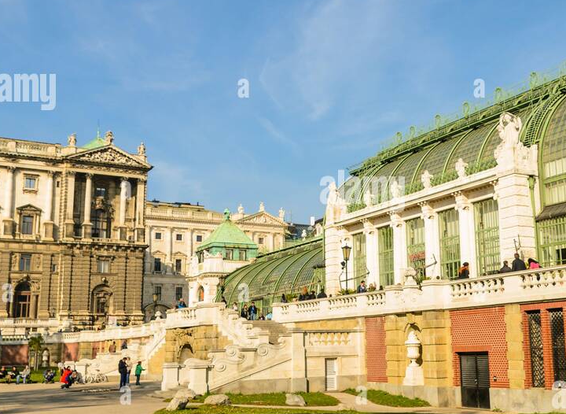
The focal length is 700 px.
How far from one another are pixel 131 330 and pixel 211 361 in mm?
36526

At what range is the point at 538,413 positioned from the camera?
22.2 metres

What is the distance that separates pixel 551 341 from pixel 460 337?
415 centimetres

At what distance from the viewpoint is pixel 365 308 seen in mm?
31505

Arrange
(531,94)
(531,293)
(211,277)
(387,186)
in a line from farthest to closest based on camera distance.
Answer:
(211,277) → (387,186) → (531,94) → (531,293)

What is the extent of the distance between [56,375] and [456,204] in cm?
3449

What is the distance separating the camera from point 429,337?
27209 millimetres

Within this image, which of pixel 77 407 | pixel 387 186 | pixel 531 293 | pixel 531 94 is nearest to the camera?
pixel 531 293

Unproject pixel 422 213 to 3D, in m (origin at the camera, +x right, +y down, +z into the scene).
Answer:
(7.69, 0.37, 37.91)

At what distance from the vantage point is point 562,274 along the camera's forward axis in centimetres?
2261

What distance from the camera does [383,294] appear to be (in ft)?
99.4

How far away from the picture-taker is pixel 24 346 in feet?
274

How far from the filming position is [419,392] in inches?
1079

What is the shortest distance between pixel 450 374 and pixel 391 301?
4.39 m

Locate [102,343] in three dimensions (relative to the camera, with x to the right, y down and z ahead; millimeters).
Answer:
(-18767, 14372, 75535)

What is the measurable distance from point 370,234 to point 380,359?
12.9m

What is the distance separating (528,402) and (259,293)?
34.4m

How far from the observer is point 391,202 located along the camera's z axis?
1578 inches

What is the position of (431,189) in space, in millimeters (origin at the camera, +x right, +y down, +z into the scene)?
(7970, -954, 36974)

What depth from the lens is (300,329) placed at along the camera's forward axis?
1284 inches

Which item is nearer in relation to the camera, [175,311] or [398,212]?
[398,212]

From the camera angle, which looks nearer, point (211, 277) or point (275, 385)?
point (275, 385)

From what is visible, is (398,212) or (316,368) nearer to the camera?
(316,368)
